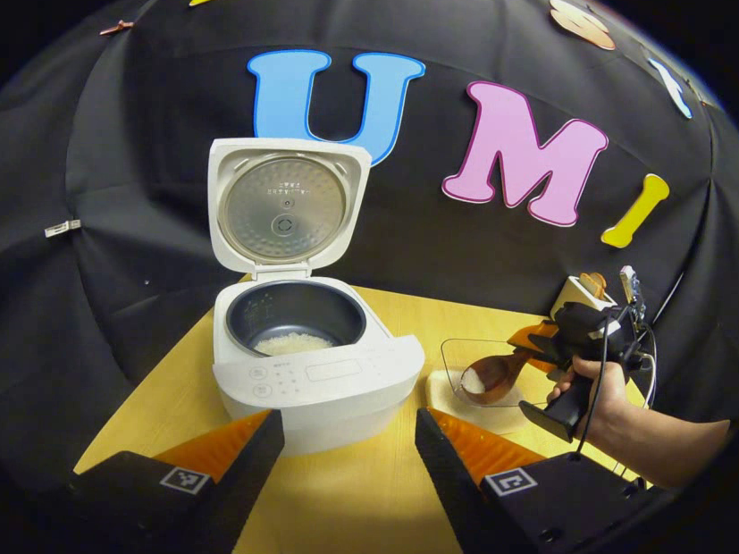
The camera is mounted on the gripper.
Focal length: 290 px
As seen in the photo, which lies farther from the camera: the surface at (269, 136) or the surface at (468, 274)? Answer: the surface at (468, 274)
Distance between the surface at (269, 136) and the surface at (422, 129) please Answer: around 29.6 cm
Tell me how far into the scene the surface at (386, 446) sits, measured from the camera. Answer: around 35.0 cm
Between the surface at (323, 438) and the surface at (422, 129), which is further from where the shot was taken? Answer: the surface at (422, 129)
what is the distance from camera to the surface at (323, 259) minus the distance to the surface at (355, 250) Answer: around -17.7 cm
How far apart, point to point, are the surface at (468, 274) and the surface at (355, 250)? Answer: around 29.6 cm
